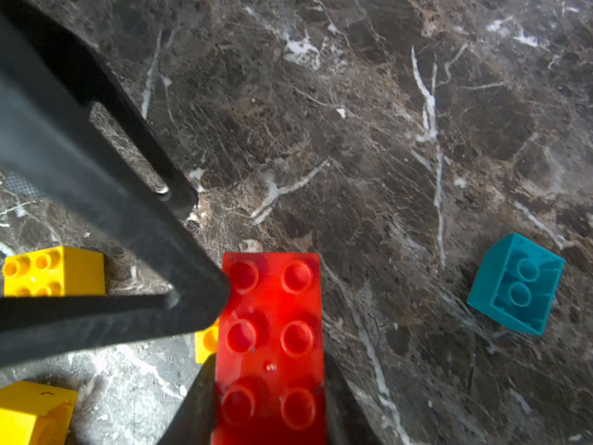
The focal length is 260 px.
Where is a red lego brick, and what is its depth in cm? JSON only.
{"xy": [269, 354], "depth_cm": 7.5}
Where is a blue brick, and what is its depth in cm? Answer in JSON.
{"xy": [518, 275], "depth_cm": 16.1}
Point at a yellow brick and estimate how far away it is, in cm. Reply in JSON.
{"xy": [59, 270], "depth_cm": 14.2}
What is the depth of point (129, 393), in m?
0.164
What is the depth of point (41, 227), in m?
0.186
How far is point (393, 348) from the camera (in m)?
0.171
